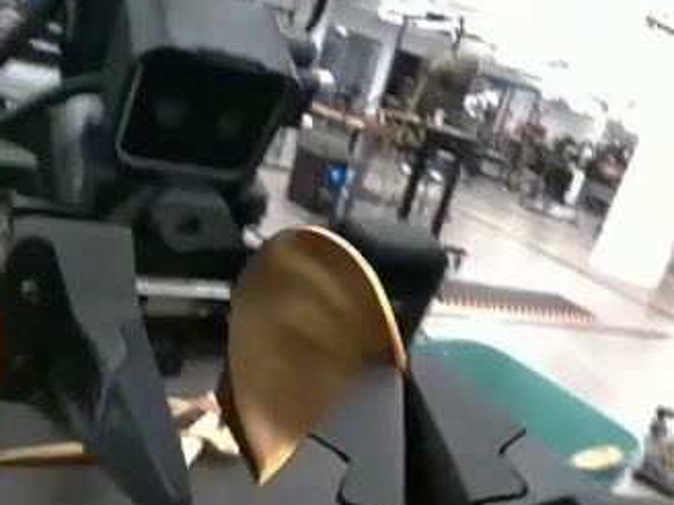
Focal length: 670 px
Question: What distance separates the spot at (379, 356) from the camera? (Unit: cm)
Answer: That's 11.0cm.

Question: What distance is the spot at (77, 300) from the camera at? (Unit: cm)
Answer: Its depth is about 16.9cm.

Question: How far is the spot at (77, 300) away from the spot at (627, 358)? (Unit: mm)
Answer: Just about 4746mm.

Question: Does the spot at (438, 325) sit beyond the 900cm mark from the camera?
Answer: no

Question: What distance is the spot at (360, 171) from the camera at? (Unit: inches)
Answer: Somewhere near 225.5in.

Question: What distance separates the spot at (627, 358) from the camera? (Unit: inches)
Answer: Its depth is about 174.1in.

